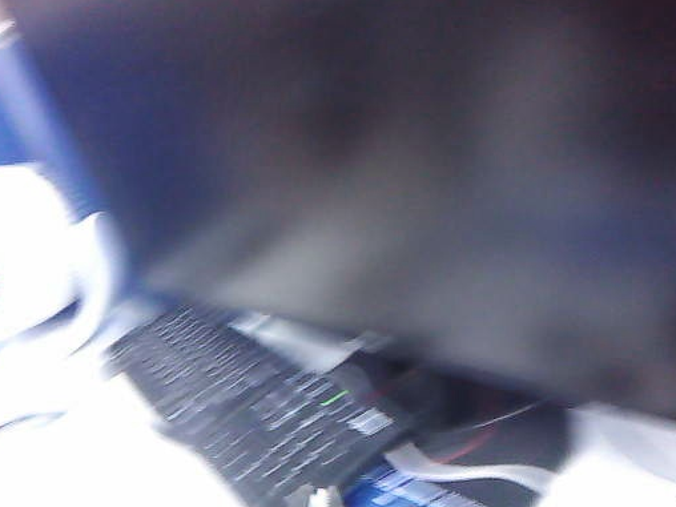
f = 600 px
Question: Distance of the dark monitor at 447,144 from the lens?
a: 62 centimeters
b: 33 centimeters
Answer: b

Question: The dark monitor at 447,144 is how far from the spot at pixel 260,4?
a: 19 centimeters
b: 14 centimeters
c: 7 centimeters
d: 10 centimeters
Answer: b

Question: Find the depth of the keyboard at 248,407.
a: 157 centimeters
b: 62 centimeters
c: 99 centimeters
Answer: b

